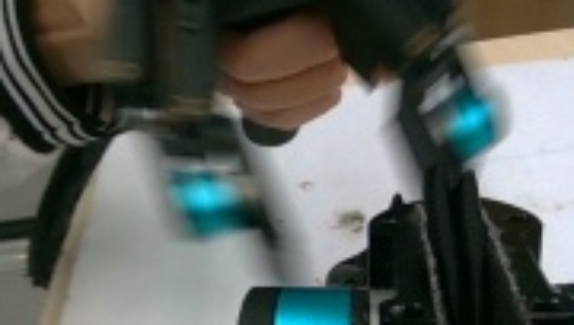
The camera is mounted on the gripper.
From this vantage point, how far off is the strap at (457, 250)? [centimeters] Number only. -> 9.8
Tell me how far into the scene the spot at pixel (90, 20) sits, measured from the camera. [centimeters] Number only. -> 30.5
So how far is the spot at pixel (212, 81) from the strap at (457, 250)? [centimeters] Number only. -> 9.8
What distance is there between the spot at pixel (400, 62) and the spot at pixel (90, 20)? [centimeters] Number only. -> 16.6
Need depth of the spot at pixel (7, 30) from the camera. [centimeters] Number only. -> 31.1
